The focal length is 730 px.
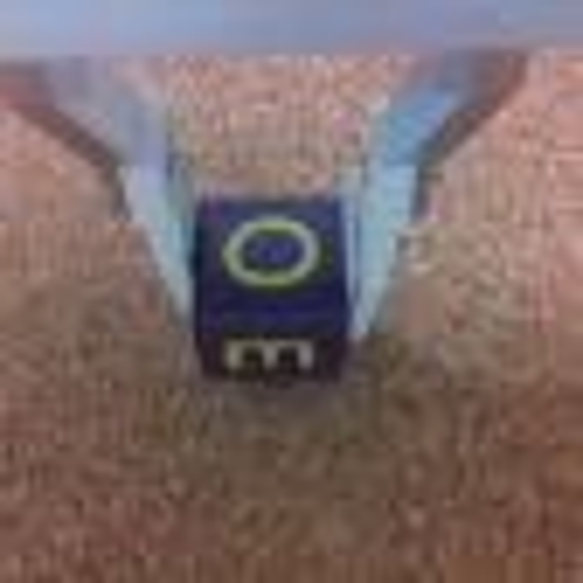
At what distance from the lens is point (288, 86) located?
0.818 feet

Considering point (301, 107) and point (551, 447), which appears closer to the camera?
point (551, 447)

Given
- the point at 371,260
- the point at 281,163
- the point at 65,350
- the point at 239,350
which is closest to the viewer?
the point at 371,260

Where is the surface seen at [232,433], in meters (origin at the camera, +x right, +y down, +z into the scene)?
(-0.017, 0.037, 0.190)

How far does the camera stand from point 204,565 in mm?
175

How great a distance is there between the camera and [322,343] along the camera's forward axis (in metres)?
0.184

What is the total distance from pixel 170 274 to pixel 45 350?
58 millimetres

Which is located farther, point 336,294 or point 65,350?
point 65,350

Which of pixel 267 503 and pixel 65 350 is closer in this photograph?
pixel 267 503

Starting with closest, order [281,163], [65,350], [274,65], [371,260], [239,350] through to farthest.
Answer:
[371,260] → [239,350] → [65,350] → [281,163] → [274,65]

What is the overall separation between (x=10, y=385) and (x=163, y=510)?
0.195ft

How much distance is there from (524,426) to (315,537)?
58 mm

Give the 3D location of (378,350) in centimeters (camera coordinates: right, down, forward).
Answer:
(2.1, 1.6, 19.6)

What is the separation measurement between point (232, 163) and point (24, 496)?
116 millimetres

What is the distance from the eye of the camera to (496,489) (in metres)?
0.175

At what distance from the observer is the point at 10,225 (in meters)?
0.234

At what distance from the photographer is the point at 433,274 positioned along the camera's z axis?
20.6 cm

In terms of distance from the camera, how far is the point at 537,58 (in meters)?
0.241

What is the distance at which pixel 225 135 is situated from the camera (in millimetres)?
242

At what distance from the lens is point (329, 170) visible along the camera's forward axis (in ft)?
0.752

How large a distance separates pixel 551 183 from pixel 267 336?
0.099m

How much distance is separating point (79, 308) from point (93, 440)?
42mm

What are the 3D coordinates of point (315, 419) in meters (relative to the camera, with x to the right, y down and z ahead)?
(0.004, 0.033, 0.189)
